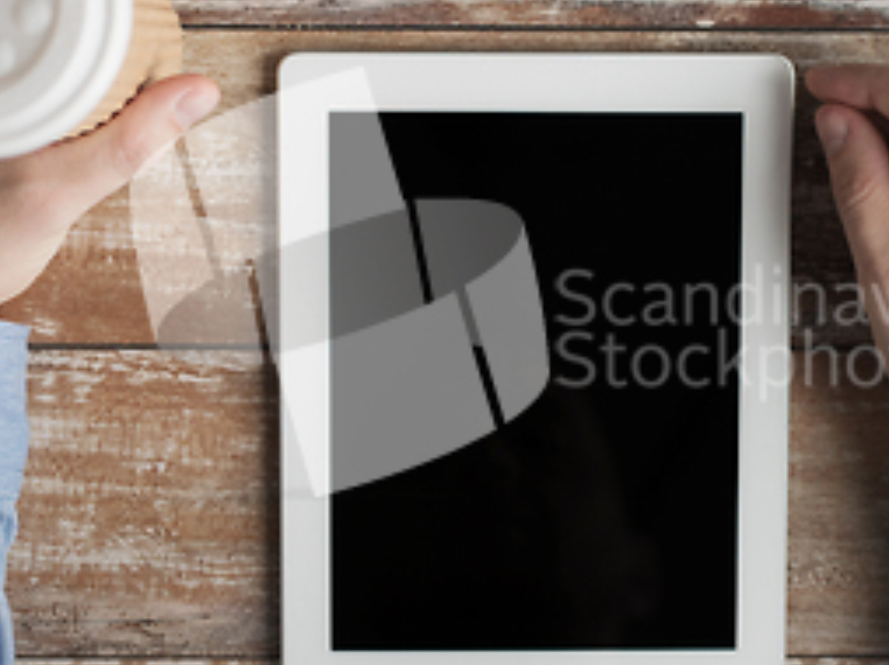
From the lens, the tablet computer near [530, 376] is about 49.1 centimetres away.
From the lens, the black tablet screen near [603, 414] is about 49.2 centimetres away.
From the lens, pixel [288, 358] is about 49.1 centimetres away.
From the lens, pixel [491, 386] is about 49.0 centimetres away.
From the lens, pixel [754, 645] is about 50.1 centimetres away.
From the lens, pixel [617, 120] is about 48.5 centimetres away.
